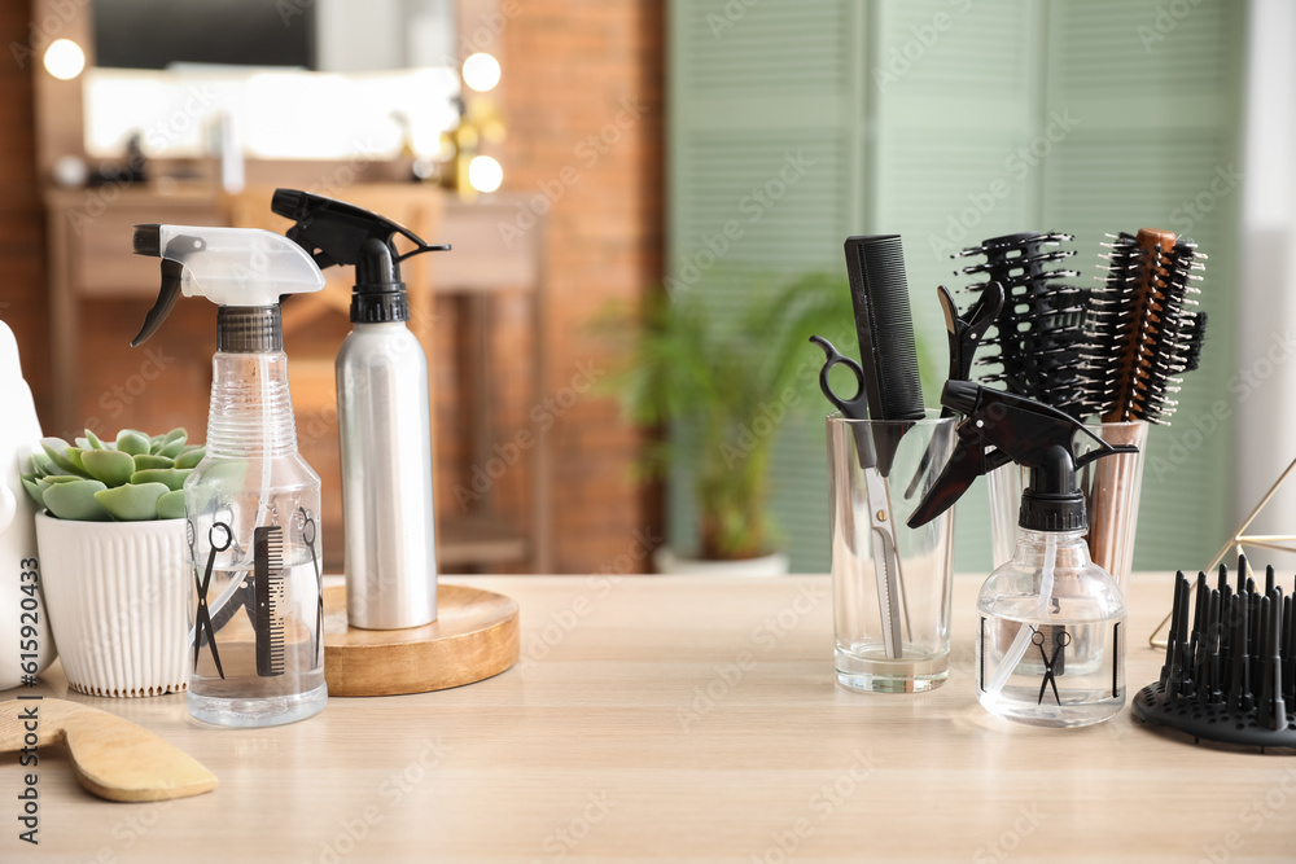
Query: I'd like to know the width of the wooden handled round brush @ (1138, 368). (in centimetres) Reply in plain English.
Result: Roughly 5cm.
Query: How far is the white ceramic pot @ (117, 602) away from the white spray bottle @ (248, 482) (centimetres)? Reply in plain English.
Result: 10cm or so.
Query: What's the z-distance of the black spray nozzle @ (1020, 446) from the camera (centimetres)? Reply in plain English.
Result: 82cm, roughly.
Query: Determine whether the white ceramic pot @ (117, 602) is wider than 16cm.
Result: No
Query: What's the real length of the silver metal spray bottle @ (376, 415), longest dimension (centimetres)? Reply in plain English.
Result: Around 20cm, longest side.
